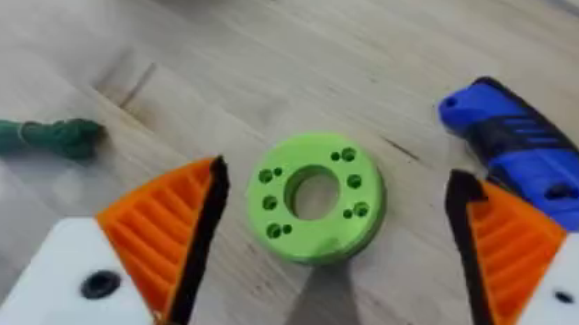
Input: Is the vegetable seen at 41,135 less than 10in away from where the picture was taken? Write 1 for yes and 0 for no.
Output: 0
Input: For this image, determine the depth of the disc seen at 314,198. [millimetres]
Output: Somewhere near 346mm.
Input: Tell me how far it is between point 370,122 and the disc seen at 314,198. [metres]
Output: My estimate is 0.068m.
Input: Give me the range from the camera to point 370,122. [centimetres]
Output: 35.8cm from the camera.
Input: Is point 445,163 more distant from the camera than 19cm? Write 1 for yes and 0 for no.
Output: 1
